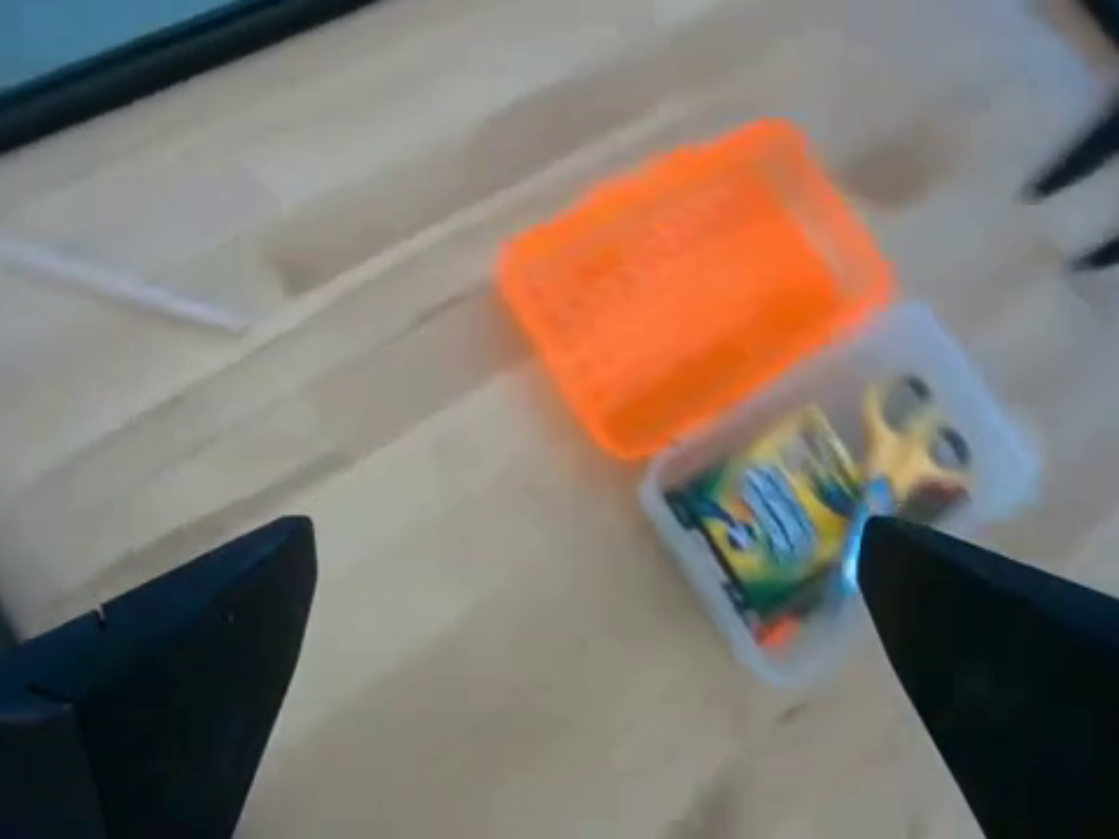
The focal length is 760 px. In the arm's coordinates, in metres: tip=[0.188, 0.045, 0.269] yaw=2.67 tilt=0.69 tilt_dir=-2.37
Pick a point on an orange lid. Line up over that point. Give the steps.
Orange lid: at (709, 269)
Where the gripper would land: (389, 633)
Gap right in the picture ≈ 0.181 m
Gap up in the picture ≈ 0.213 m
Picture right, in the arm's axes = (cos(yaw), sin(yaw)) = (cos(2.67), sin(2.67)) = (-0.891, 0.454)
Picture up, in the arm's axes = (-sin(yaw), cos(yaw)) = (-0.454, -0.891)
Move = gap right × picture right + gap up × picture up = 0.181 × (-0.891, 0.454) + 0.213 × (-0.454, -0.891) = (-0.258, -0.108) m
Target = tip + move = (0.188, 0.045) + (-0.258, -0.108) = (-0.070, -0.063) m
Distance to move = √((-0.258)² + (-0.108)²) = 0.280 m
Lined up already (within 0.02 m)? 0.280 ≥ 0.02, so no
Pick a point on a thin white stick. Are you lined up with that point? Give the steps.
Thin white stick: at (43, 259)
Where the gripper would land: (389, 633)
Gap right in the picture ≈ -0.183 m
Gap up in the picture ≈ 0.181 m
Picture right, in the arm's axes = (cos(yaw), sin(yaw)) = (cos(2.67), sin(2.67)) = (-0.891, 0.454)
Picture up, in the arm's axes = (-sin(yaw), cos(yaw)) = (-0.454, -0.891)
Move = gap right × picture right + gap up × picture up = -0.183 × (-0.891, 0.454) + 0.181 × (-0.454, -0.891) = (0.081, -0.244) m
Target = tip + move = (0.188, 0.045) + (0.081, -0.244) = (0.269, -0.199) m
Distance to move = √(0.081² + (-0.244)²) = 0.257 m
Lined up (within 0.02 m)? 0.257 ≥ 0.02, so no
